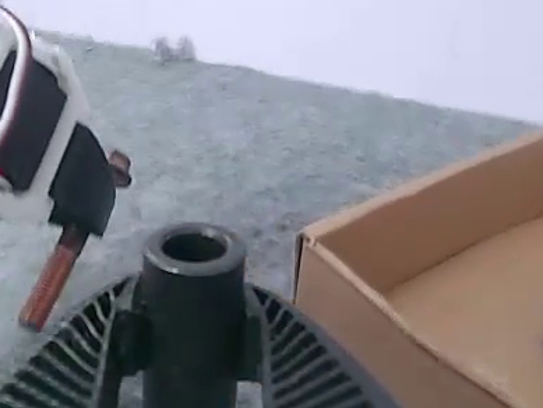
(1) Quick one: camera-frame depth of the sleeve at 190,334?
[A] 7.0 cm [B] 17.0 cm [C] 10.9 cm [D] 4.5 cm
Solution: C
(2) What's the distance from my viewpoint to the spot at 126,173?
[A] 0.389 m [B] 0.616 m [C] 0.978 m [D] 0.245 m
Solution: D
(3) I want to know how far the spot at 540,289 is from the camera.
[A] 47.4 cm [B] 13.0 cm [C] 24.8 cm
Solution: C
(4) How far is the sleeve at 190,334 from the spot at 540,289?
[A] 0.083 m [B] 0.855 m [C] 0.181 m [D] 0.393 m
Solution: C
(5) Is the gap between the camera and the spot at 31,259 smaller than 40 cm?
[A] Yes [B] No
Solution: A
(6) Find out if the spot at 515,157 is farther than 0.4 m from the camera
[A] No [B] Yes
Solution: A
